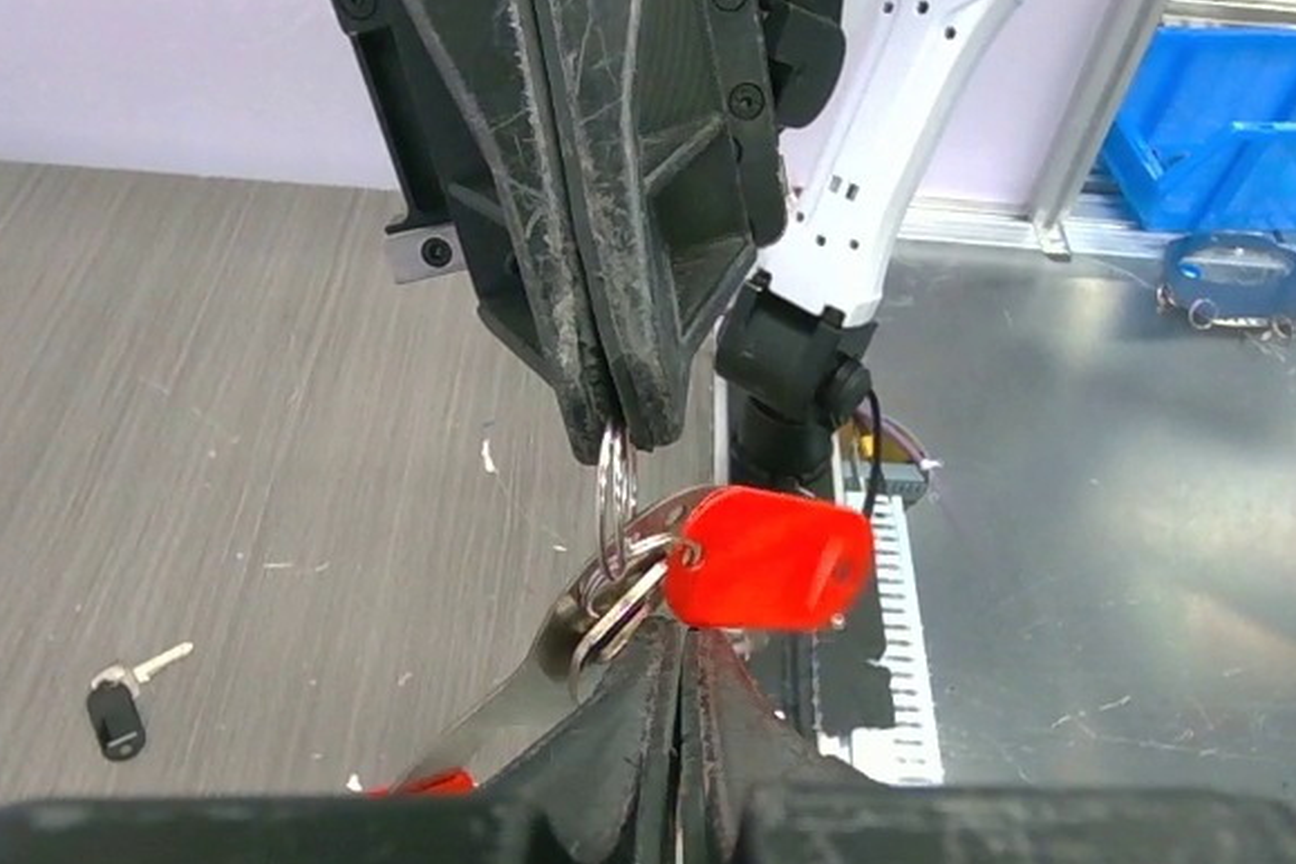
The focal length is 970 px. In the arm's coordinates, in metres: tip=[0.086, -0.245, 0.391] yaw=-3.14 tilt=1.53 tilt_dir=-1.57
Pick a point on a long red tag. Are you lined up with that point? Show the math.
Long red tag: pixel (766, 565)
Going straight down, the gripper lands at: (675, 636)
Gap right in the picture ≈ 0.012 m
Gap up in the picture ≈ -0.001 m
Picture right, in the arm's axes = (cos(yaw), sin(yaw)) = (cos(-3.14), sin(-3.14)) = (-1.000, -0.002)
Picture up, in the arm's axes = (-sin(yaw), cos(yaw)) = (0.002, -1.000)
Move = gap right × picture right + gap up × picture up = 0.012 × (-1.000, -0.002) + (-0.001) × (0.002, -1.000) = (-0.012, 0.001) m
Target = tip + move = (0.086, -0.245) + (-0.012, 0.001) = (0.074, -0.244) m
Distance to move = √((-0.012)² + 0.001²) = 0.012 m
Lined up (within 0.02 m)? 0.012 < 0.02, so yes
